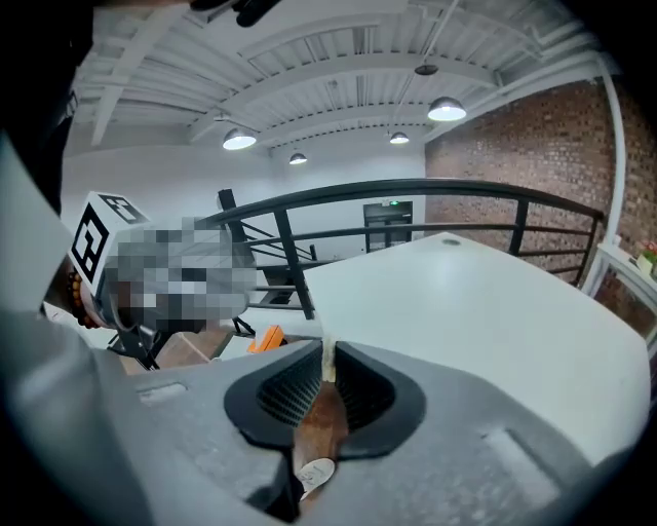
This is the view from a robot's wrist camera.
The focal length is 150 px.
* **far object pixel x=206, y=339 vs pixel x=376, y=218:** pixel x=376, y=218
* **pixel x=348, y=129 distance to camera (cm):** 431
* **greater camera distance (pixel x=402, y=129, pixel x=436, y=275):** pixel x=402, y=129
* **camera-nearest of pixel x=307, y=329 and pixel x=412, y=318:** pixel x=412, y=318
